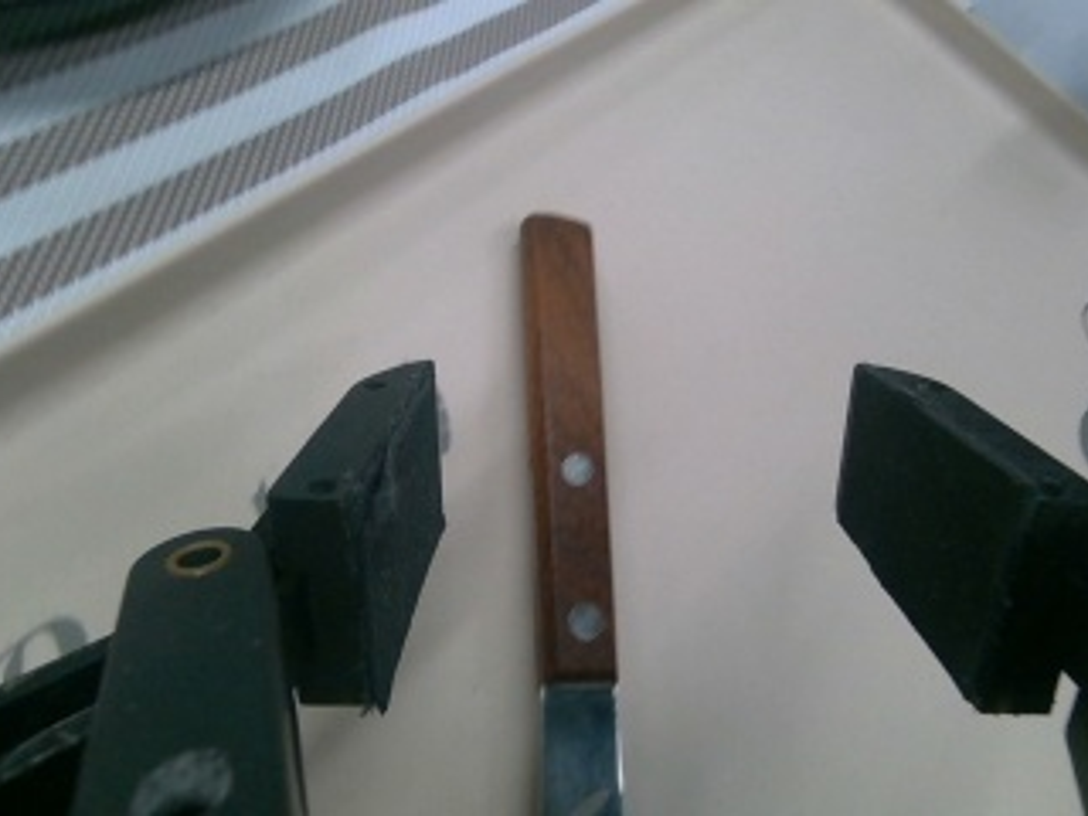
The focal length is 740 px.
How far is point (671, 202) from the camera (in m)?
0.19
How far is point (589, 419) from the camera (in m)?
0.14
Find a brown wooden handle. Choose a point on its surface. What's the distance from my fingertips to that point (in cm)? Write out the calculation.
Where the fingertips would meet: at (634, 450), depth: about 11.2 cm
Brown wooden handle: at (576, 637), depth: about 12.5 cm
Ahead = object depth - fingertip depth = 12.5 - 11.2 = 1.3 cm
Right of the fingertips: about -0.9 cm
Down from the fingertips: about 3.3 cm
Distance = sqrt(ahead^2 + right^2 + down^2) = sqrt(1.3^2 + (-0.9)^2 + 3.3^2) = 3.7 cm
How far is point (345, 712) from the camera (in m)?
0.12
